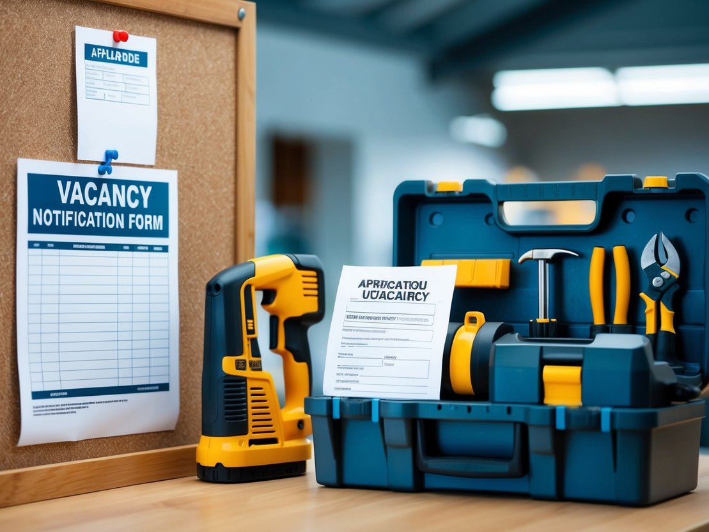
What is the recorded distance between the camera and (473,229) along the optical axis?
1.07 meters

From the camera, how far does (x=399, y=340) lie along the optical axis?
925 millimetres

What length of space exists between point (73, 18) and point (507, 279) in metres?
0.53

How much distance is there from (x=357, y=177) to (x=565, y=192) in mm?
5000

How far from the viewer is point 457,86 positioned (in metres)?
7.03

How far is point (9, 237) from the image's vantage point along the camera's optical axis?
2.92 ft

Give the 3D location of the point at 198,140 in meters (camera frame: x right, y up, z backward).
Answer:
(-0.18, 0.14, -1.08)

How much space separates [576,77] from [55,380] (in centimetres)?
613

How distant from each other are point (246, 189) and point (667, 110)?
20.1 feet

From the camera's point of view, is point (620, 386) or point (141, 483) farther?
point (141, 483)

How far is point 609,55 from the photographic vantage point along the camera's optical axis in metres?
6.26

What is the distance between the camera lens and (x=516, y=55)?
6.38 m

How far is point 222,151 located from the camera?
1101 mm

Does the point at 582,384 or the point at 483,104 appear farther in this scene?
the point at 483,104

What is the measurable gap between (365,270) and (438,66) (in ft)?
19.3

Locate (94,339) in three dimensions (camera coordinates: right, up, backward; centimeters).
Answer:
(-26, -8, -96)

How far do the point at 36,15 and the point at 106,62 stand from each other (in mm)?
85

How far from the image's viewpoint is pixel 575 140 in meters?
7.21

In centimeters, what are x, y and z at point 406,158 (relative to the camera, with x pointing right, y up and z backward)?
(35, 74, -644)

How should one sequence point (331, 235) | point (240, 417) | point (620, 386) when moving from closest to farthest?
1. point (620, 386)
2. point (240, 417)
3. point (331, 235)

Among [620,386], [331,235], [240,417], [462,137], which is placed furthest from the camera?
[462,137]

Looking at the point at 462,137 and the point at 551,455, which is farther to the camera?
the point at 462,137

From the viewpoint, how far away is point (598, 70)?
643cm
